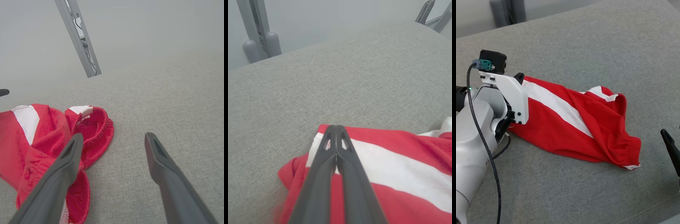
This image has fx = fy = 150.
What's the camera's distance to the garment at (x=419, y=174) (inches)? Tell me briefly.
From the lens, the garment at (x=419, y=174) is about 5.3 inches away.

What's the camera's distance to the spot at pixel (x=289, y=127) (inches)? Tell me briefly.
From the lens, the spot at pixel (x=289, y=127) is about 6.7 inches away.

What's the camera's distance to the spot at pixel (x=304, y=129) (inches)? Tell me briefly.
From the lens, the spot at pixel (x=304, y=129) is about 6.8 inches away.

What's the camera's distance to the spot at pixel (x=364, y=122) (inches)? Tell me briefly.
From the lens, the spot at pixel (x=364, y=122) is about 7.5 inches away.

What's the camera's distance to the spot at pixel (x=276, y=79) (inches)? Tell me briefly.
From the lens, the spot at pixel (x=276, y=79) is about 8.5 inches away.

